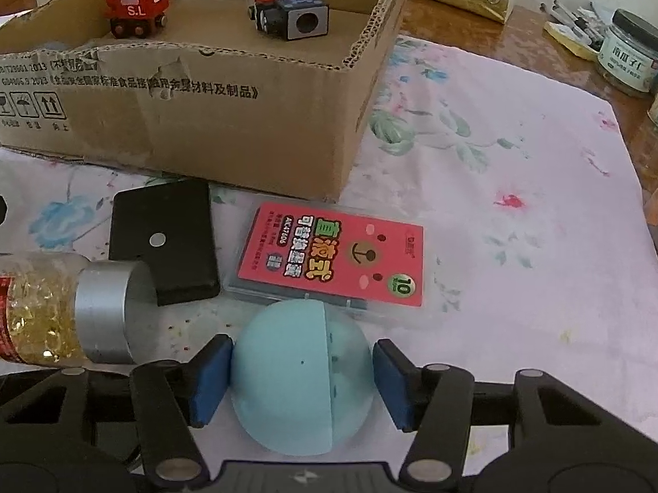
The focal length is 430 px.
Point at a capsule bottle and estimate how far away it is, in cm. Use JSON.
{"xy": [33, 307], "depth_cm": 12.6}
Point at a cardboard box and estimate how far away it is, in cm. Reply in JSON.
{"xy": [183, 108], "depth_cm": 17.5}
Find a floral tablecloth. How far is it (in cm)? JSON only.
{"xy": [518, 222], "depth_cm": 20.9}
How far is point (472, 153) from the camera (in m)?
0.242
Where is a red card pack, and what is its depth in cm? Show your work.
Position in the image: (336, 256)
Opposite edges: (244, 243), (423, 270)
Span in pixels = sqrt((423 - 244)^2 + (270 - 243)^2) = 181 px
Physical span: about 7.8 cm
Distance = focal length * physical span / span in pixels = 430 * 7.8 / 181 = 18.5 cm
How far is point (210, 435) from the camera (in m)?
0.142
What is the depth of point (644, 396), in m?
0.146
